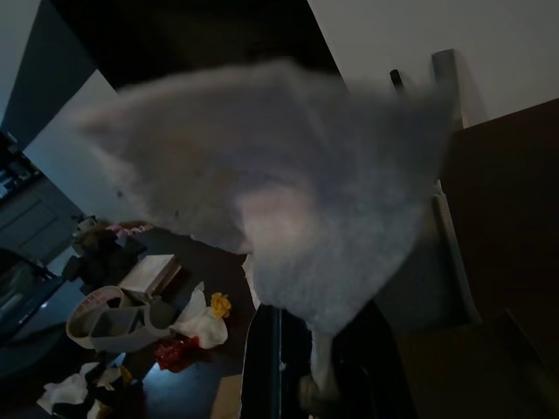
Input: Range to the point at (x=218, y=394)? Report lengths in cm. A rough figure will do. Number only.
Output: 33
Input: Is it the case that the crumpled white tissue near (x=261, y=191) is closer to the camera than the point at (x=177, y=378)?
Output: yes
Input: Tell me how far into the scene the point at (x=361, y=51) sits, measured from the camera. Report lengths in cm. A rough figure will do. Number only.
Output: 57
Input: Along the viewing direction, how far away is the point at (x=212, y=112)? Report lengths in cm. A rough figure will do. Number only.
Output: 7
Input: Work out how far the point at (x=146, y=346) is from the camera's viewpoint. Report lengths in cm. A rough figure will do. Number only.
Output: 44
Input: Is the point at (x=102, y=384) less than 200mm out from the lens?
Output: no
